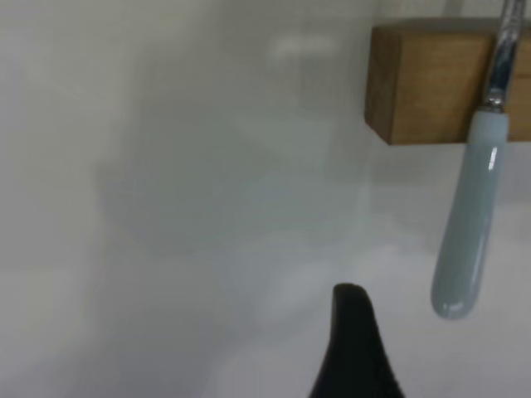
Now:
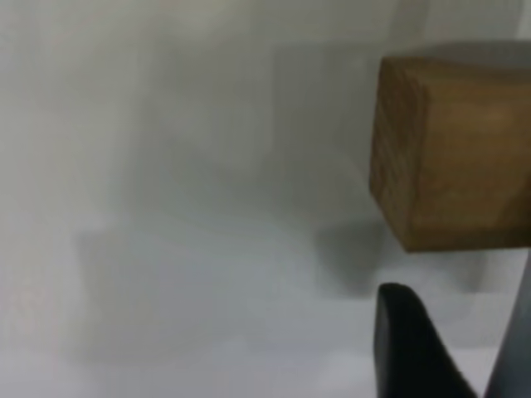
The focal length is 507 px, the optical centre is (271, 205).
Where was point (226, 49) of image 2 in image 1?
[263, 30]
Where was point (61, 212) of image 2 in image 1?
[139, 149]
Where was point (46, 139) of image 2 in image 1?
[133, 93]
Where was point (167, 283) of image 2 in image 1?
[212, 208]
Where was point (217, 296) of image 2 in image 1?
[249, 219]
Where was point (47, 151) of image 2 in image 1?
[133, 102]
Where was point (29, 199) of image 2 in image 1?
[116, 138]
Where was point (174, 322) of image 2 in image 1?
[216, 239]
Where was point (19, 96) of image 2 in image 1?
[116, 61]
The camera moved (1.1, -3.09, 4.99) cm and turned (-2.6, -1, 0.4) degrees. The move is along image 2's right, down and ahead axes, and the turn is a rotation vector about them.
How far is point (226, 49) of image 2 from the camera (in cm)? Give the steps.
Same point in image 1: (263, 30)
Lens distortion: small
Without the rotation = (263, 30) rotated by (2.6, 1, -0.4) degrees = (270, 4)
Shift in y = 4 - 49 = -45 px
Pixels from centre = 4 - 205 = -201 px
Depth = (focal length × move down - pixels from centre × move ahead) / shift = (507 × (-3.09) - (-201) × 4.99) / (-45) = (-1566.63 - (-1002.99)) / (-45) = -563.64 / (-45) = 12.5 cm
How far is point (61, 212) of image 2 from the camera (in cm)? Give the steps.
Same point in image 1: (139, 149)
Lens distortion: small
Without the rotation = (139, 149) rotated by (2.6, 1, -0.4) degrees = (147, 127)
Shift in x = 147 - 61 = 86 px
Pixels from centre = 147 - 271 = -124 px
Depth = (focal length × move right - pixels from centre × move ahead) / shift = (507 × 1.1 - (-124) × 4.99) / 86 = (557.7 - (-618.76)) / 86 = 1176.46 / 86 = 13.7 cm
